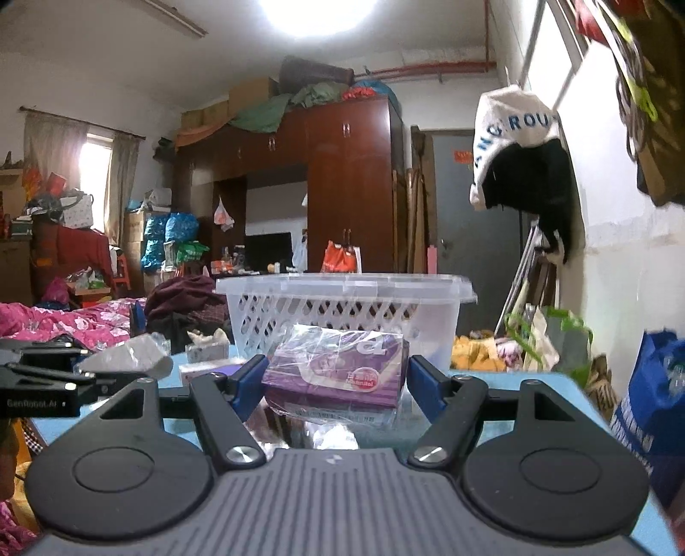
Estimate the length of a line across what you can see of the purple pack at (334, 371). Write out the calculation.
Actual size ≈ 3.6 cm
Edges: (330, 419), (338, 330)
Size in pixels = √((338 - 330)² + (419 - 330)²) = 89 px
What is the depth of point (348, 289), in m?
0.282
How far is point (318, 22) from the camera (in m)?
2.289
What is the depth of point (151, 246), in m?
3.073
